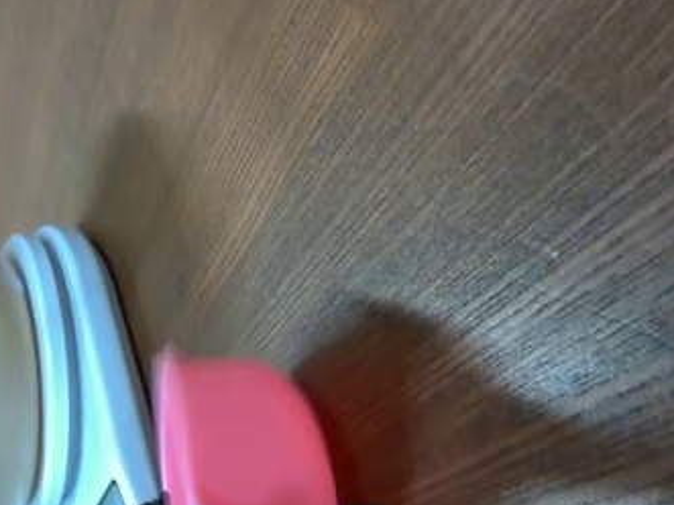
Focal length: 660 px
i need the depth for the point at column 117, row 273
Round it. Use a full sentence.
The camera sees the point at column 117, row 273 at a depth of 12 in.
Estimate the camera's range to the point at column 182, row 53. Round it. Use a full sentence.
The camera is separated from the point at column 182, row 53 by 9 in.
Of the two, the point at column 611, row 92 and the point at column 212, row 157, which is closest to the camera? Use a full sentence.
Of the two, the point at column 611, row 92 and the point at column 212, row 157, the one nearest the camera is the point at column 611, row 92.
